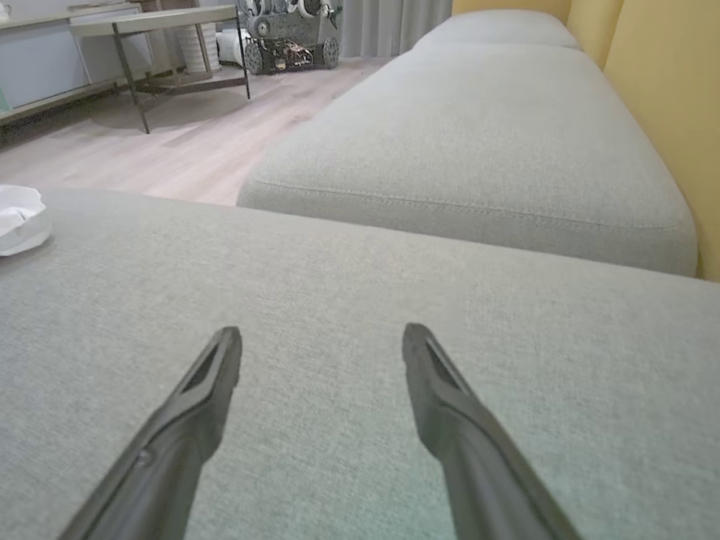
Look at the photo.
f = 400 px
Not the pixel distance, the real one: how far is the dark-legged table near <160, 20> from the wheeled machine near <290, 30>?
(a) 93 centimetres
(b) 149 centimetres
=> b
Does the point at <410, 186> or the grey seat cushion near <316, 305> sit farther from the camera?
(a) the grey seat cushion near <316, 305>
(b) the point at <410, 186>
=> b
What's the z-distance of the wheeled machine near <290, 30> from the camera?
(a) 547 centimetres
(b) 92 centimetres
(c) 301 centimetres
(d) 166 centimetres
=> c
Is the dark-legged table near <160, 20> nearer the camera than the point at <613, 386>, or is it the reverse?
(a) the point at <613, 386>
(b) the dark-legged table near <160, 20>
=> a
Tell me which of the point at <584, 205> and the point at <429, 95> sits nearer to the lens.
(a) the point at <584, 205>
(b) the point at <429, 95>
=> a
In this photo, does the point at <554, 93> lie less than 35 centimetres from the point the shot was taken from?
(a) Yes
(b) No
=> b
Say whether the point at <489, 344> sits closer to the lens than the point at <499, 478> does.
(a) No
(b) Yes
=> a
